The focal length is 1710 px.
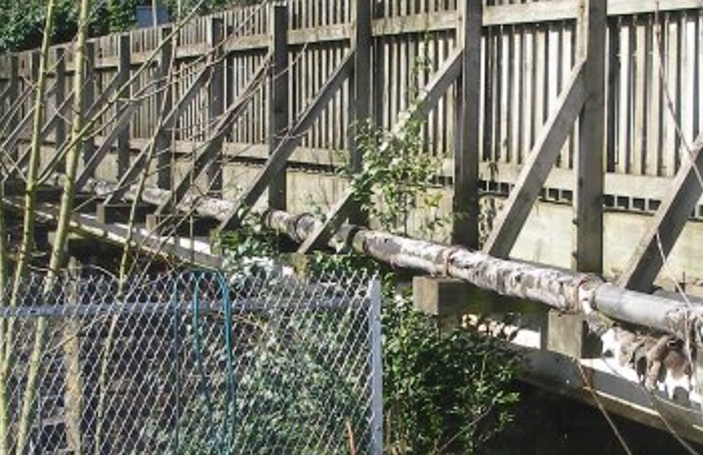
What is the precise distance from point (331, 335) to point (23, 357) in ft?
7.49

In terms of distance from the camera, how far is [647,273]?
687 cm

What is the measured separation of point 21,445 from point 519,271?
9.48 feet

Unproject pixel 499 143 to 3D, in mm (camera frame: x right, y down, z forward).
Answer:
(810, -460, 9375)

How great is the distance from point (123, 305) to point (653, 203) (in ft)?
8.29

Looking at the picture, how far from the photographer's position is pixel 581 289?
22.8ft

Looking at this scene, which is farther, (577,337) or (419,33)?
(419,33)

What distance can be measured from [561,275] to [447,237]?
2292 mm

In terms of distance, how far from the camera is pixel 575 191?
26.7ft

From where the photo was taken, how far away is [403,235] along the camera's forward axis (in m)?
9.24

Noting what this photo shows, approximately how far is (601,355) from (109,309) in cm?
236

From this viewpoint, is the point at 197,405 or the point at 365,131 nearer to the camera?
the point at 197,405

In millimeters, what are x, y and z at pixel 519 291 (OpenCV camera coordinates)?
(742, 282, 7541)

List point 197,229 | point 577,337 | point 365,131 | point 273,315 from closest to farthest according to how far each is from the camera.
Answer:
point 577,337
point 273,315
point 365,131
point 197,229

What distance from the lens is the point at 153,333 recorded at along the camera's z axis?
30.3 ft

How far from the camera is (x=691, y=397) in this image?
273 inches

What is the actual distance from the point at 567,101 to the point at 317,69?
14.3 ft

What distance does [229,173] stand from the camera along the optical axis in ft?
45.0

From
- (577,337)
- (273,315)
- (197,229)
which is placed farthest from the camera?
(197,229)

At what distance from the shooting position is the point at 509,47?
30.4 feet

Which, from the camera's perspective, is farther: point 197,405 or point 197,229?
point 197,229

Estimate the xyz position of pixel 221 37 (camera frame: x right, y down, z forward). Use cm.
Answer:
(-104, -152, 1399)

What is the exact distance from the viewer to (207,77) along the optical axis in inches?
544
